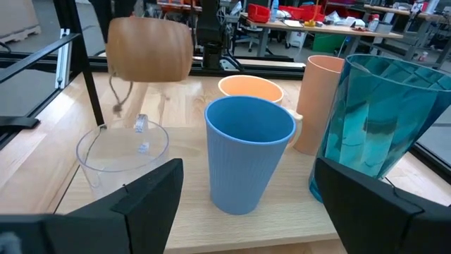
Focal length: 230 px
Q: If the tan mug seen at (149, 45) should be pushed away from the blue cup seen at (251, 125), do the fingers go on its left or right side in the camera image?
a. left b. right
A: b
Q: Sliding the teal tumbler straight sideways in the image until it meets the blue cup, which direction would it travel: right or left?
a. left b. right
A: a
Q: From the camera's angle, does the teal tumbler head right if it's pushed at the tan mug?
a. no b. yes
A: a
